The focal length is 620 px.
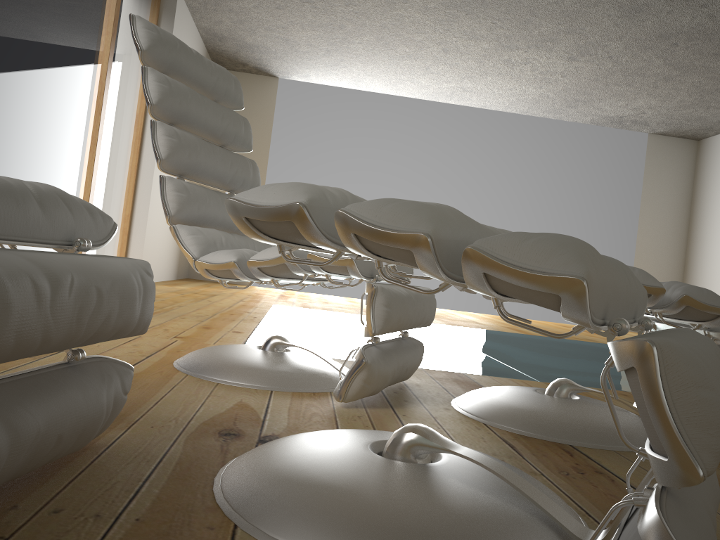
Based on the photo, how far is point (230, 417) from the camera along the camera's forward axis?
126 centimetres

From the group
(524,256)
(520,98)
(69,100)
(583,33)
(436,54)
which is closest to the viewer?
(524,256)

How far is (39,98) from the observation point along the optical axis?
320cm

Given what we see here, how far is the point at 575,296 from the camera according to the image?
0.57 m

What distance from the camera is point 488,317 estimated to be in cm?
673

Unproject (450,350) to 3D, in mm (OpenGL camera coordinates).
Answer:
(435, -478, -3001)

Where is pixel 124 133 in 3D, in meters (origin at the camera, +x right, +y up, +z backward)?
(-1.76, 0.88, -4.67)

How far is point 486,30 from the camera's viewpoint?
520 cm

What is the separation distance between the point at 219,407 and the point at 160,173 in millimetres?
4320

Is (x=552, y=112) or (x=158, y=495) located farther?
(x=552, y=112)

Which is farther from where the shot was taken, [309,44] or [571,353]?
[309,44]

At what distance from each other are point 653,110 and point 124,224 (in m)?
5.54

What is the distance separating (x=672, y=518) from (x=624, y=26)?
16.4ft

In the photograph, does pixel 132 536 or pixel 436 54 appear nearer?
pixel 132 536

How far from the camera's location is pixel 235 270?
1.60 metres

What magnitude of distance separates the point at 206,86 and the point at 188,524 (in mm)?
1577

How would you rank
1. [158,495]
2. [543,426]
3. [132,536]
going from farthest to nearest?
[543,426], [158,495], [132,536]

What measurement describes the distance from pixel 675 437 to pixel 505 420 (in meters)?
1.00

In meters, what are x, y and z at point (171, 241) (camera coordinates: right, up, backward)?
(-1.83, 0.09, -6.05)

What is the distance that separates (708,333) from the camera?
1.50 m

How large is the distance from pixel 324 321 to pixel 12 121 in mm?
1928

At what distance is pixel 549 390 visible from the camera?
165 cm

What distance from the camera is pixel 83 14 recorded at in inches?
143
